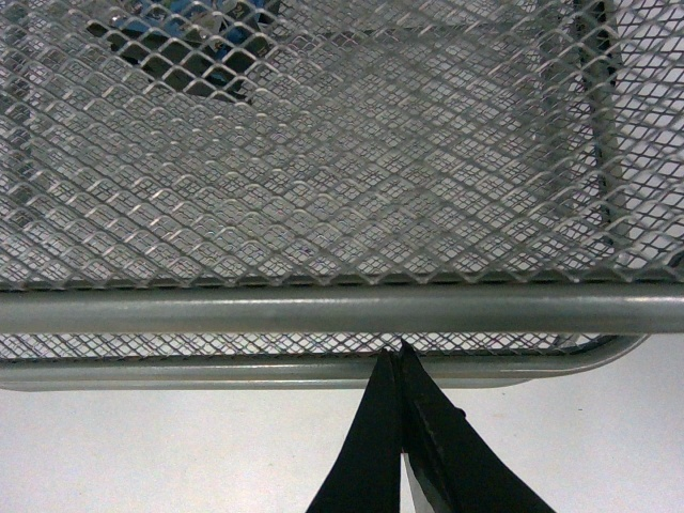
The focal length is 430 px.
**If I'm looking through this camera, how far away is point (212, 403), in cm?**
about 21 centimeters

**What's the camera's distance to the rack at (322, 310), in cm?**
about 9 centimeters

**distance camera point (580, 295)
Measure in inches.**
about 4 inches

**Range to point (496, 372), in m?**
about 0.12 meters

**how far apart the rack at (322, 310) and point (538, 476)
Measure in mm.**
about 161 millimeters

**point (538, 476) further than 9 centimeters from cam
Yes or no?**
yes

